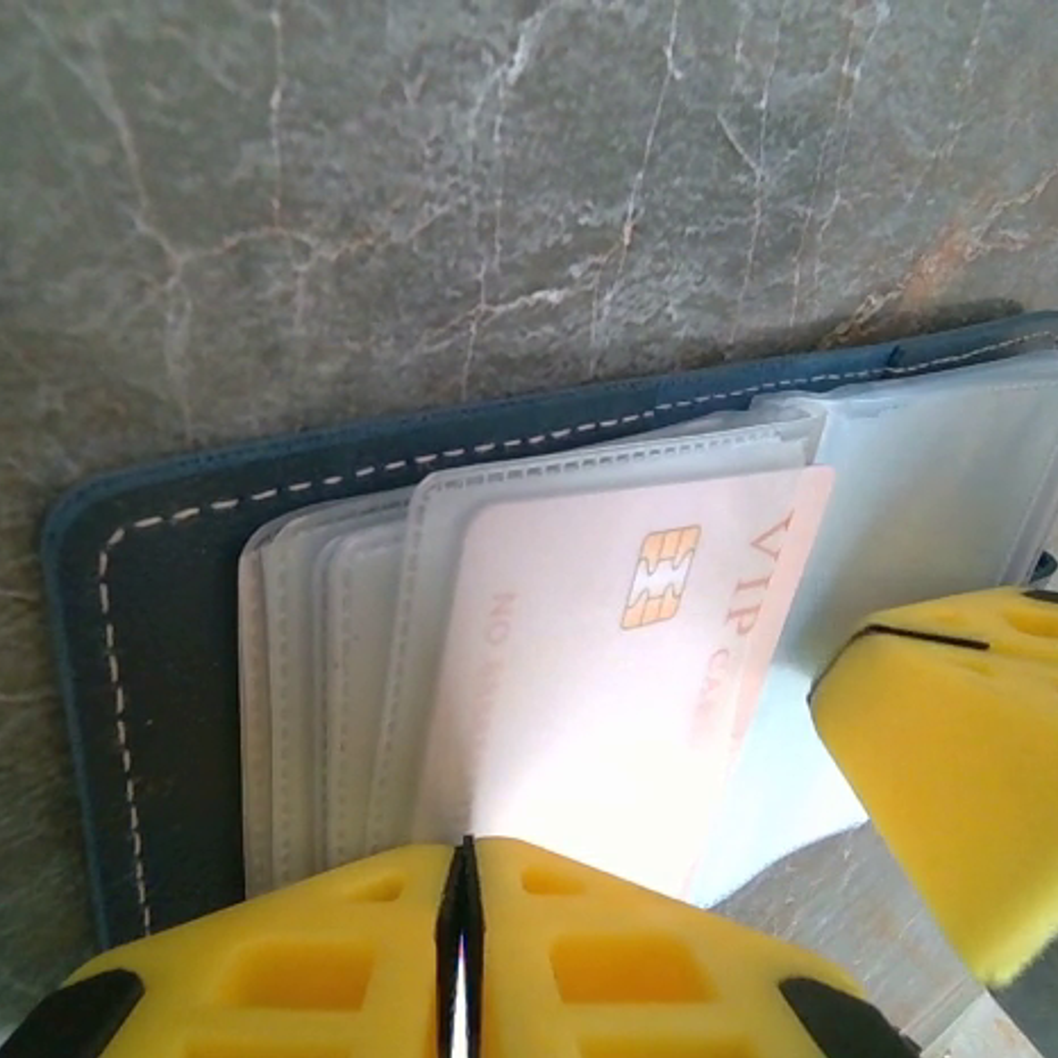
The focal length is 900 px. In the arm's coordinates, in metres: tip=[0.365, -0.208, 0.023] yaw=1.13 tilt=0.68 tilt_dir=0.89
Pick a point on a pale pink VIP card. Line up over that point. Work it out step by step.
Pale pink VIP card: at (618, 614)
Going straight down, the gripper lands at: (394, 812)
Offset right in the picture: about 0.023 m
Offset up in the picture: about 0.023 m
Picture right, in the arm's axes = (cos(yaw), sin(yaw)) = (cos(1.13), sin(1.13)) = (0.427, 0.904)
Picture up, in the arm's axes = (-sin(yaw), cos(yaw)) = (-0.904, 0.427)
Move = offset right * picture right + offset up * picture up = 0.023 * (0.427, 0.904) + 0.023 * (-0.904, 0.427) = (-0.011, 0.031) m
Goal = tip + move = (0.365, -0.208) + (-0.011, 0.031) = (0.354, -0.177) m
Length of the move = sqrt((-0.011)^2 + 0.031^2) = 0.033 m
Lined up already (within 0.02 m)? 0.033 >= 0.02, so no
